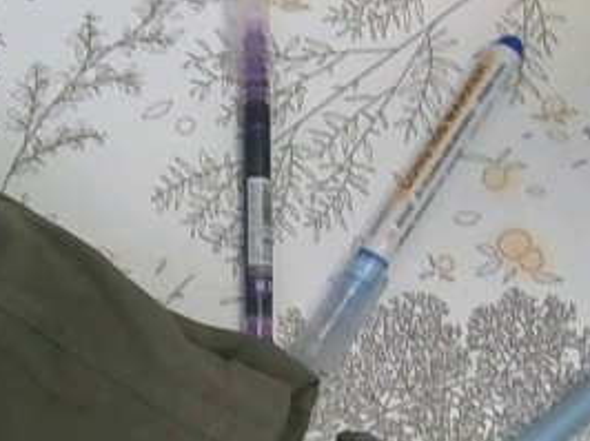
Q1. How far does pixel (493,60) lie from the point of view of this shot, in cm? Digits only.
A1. 31.6

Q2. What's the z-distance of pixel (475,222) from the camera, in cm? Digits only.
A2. 31.1

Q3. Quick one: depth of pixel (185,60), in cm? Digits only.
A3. 31.6

